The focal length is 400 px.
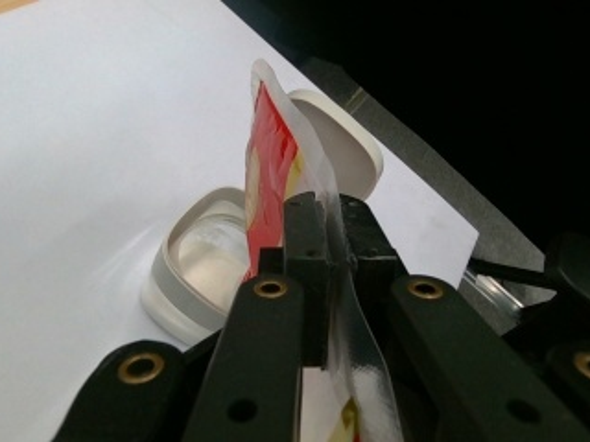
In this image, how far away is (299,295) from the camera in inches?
2.95

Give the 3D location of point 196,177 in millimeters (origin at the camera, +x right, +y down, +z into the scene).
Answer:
(-89, -39, 358)

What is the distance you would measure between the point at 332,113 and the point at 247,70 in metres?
0.271

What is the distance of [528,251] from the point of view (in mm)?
1475

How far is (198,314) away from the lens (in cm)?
22.7

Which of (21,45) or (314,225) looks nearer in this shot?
(314,225)

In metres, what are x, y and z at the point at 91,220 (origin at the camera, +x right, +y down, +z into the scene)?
(-0.157, -0.001, 0.303)

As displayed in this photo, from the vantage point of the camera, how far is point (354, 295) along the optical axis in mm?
83

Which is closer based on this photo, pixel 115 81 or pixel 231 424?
pixel 231 424

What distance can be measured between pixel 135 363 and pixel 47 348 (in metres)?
0.247

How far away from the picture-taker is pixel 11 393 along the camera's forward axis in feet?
0.784

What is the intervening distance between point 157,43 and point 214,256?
0.234 m

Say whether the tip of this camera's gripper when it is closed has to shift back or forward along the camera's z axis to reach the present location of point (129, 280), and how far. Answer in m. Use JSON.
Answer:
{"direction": "forward", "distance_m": 0.185}

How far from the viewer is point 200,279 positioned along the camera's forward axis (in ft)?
1.052

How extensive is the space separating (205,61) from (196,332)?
0.288 meters

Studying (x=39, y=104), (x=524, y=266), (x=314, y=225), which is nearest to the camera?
(x=314, y=225)

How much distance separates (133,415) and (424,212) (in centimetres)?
45.0

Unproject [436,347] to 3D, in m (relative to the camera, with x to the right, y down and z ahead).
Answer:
(0.021, 0.019, 0.061)

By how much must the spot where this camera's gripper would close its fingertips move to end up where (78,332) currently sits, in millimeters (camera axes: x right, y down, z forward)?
(-155, 74, 156)

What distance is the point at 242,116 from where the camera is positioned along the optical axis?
410 millimetres

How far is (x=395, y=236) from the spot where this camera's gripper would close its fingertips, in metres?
0.336

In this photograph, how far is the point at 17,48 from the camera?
1.099ft

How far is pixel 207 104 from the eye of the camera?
0.398m

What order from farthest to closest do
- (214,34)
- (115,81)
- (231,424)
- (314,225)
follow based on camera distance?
(214,34)
(115,81)
(314,225)
(231,424)

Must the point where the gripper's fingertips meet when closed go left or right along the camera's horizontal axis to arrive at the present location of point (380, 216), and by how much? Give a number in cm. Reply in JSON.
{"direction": "right", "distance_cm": 8.6}

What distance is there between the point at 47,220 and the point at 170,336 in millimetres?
125

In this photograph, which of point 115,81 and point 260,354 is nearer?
point 260,354
